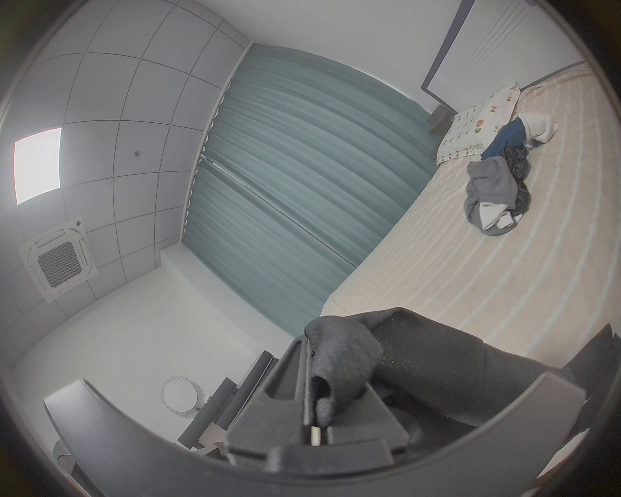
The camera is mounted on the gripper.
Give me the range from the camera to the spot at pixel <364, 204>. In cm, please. 156.8 cm
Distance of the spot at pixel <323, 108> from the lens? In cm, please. 134.6 cm
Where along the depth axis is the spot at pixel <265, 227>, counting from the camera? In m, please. 2.013 m
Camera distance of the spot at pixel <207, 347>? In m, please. 2.023 m
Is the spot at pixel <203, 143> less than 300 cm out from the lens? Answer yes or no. yes
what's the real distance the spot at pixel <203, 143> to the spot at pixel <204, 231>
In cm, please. 132.8 cm
